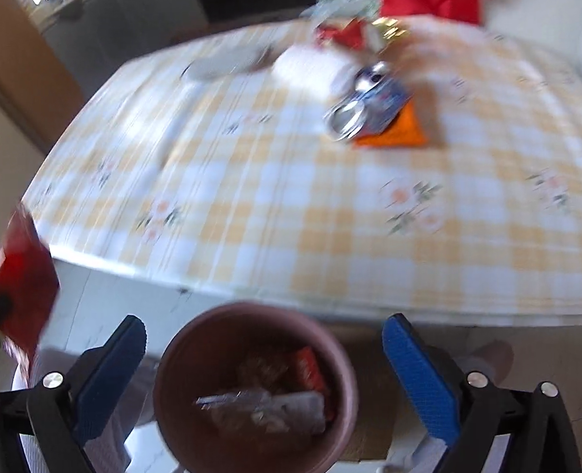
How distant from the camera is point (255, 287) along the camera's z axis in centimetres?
26.2

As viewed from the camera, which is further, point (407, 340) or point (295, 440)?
point (295, 440)

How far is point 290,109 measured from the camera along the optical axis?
14.65 inches

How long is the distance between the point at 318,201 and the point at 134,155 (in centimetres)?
30.2

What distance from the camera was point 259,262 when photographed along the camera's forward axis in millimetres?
274

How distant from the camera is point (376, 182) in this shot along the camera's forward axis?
0.291 metres

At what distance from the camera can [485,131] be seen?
0.297 m

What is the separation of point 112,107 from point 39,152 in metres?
0.831

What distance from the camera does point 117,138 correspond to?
0.444m

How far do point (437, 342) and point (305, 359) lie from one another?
0.391 metres

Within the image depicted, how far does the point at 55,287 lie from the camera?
6.40 inches

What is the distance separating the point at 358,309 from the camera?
0.788 ft

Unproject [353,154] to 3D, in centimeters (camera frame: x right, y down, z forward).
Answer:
(6.9, -8.9, 31.4)

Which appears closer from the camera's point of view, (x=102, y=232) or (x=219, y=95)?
(x=102, y=232)

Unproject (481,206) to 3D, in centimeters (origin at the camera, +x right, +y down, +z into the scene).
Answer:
(19.3, -2.9, 25.4)

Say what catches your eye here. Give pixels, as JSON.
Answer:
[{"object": "clear plastic wrapper", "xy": [265, 409]}]

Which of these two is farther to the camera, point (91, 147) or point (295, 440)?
point (91, 147)

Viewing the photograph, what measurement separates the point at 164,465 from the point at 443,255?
2.768 feet
